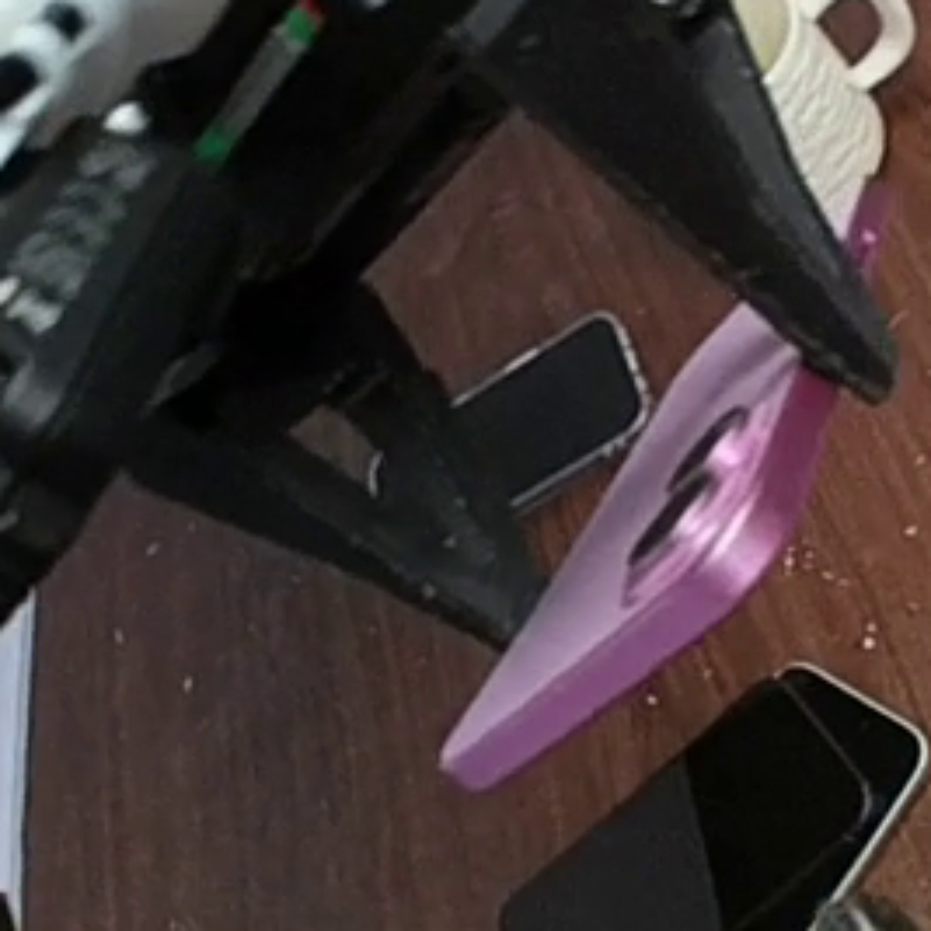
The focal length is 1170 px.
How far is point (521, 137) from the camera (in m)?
0.671
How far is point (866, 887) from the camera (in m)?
0.344
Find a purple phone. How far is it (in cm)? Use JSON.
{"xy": [699, 514], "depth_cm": 13.9}
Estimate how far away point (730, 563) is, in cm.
12.8
